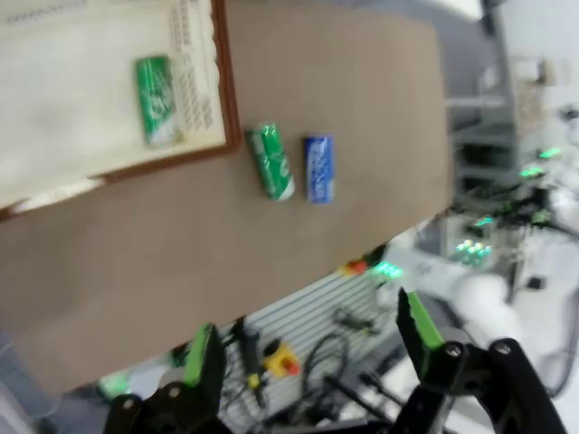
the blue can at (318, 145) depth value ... 59.0 cm
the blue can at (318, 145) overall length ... 12.8 cm
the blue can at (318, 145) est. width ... 5.3 cm
